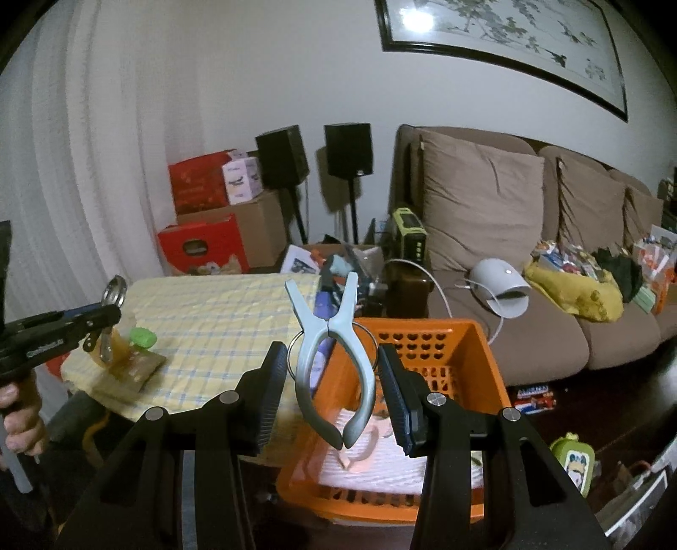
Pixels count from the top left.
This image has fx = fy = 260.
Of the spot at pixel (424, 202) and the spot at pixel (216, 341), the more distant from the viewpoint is the spot at pixel (424, 202).
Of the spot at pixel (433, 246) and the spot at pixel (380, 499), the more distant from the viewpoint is the spot at pixel (433, 246).
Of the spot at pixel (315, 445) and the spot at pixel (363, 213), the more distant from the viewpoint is the spot at pixel (363, 213).
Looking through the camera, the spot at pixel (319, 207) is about 49.4 in away.
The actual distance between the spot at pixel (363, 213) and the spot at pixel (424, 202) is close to 15.8 in.
